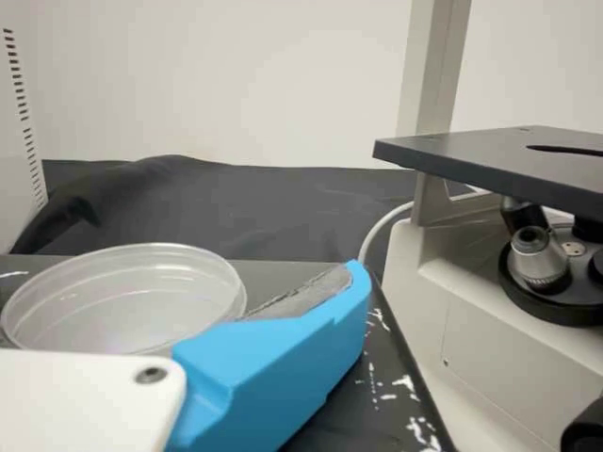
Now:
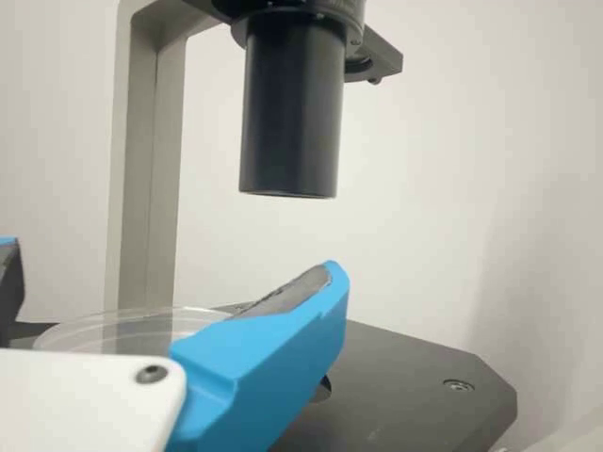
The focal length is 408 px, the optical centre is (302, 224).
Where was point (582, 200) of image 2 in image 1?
out of view
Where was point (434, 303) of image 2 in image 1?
out of view
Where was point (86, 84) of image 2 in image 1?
out of view
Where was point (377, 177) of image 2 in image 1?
out of view
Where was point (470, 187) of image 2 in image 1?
out of view
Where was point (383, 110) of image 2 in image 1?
out of view
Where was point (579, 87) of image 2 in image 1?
out of view
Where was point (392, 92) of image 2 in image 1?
out of view
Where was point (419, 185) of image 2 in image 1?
out of view
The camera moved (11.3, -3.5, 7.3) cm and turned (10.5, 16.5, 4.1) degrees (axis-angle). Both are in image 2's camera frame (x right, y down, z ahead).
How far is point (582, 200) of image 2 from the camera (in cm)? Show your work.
Match in image 1: out of view, so can't triangulate
Estimated depth ≈ 32.9 cm
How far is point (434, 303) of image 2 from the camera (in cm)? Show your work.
Match in image 1: out of view, so can't triangulate
Estimated depth ≈ 40.0 cm
